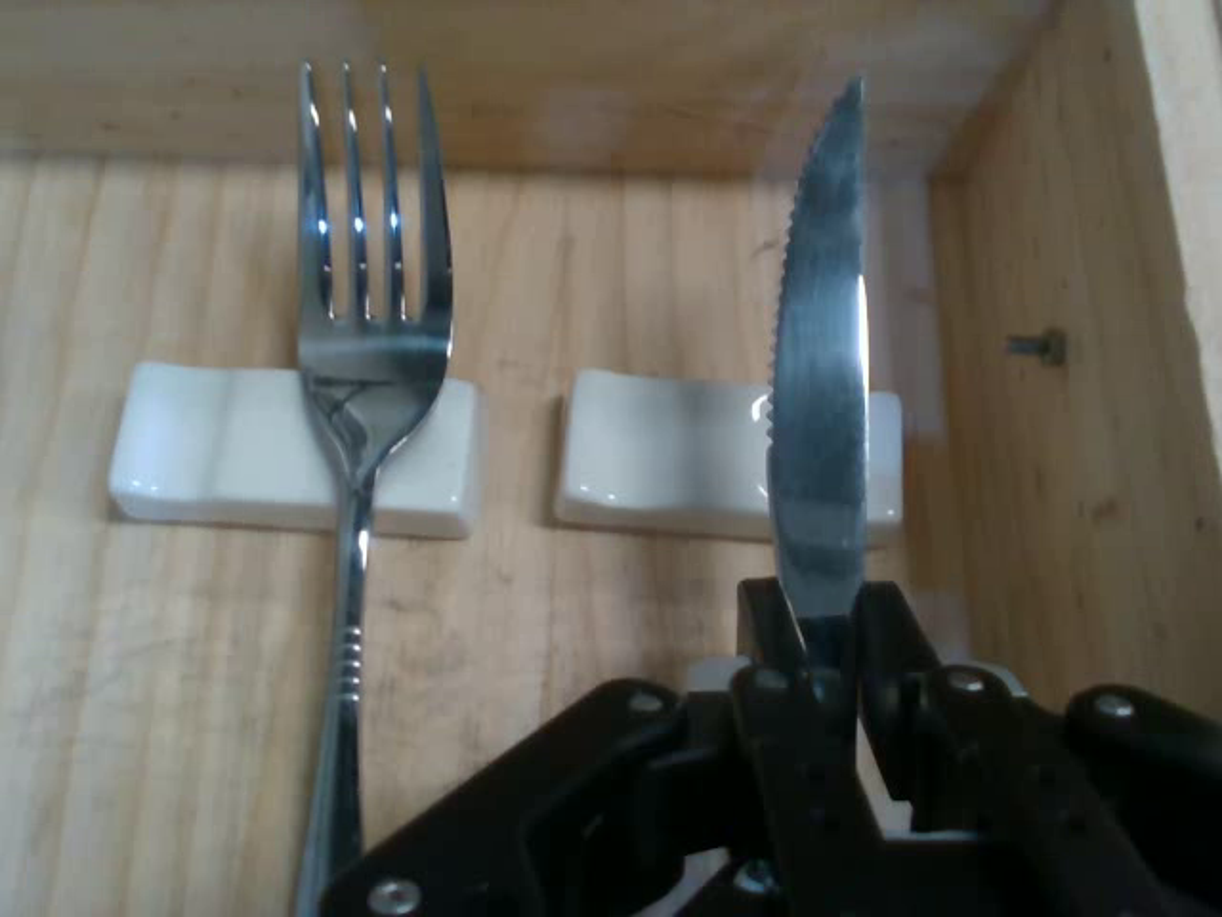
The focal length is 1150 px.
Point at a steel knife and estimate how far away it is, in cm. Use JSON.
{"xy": [821, 430], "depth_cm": 17.9}
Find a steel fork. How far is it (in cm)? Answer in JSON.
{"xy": [359, 440], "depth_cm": 24.3}
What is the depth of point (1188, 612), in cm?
18.2
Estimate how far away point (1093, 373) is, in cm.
21.6
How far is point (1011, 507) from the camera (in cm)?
24.5
